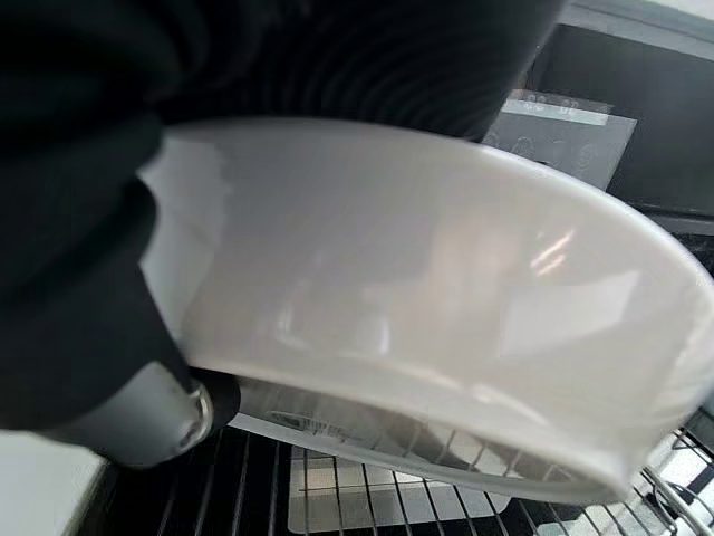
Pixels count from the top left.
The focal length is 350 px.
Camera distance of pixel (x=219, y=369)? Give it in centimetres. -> ~8.1 cm
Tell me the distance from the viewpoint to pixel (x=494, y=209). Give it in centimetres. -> ~7.1 cm
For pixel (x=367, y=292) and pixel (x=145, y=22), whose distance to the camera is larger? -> pixel (x=367, y=292)
